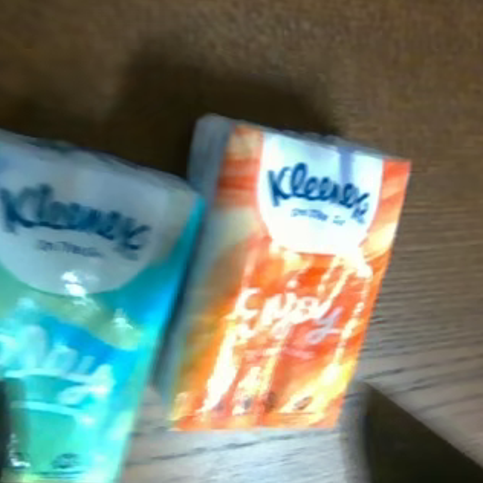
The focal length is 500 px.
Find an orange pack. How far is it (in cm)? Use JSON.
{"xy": [303, 190], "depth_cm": 10.8}
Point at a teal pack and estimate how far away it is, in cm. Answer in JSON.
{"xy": [58, 234], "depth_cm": 9.1}
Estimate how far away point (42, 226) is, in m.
0.09
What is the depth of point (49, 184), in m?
0.09
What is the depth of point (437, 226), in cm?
16.7
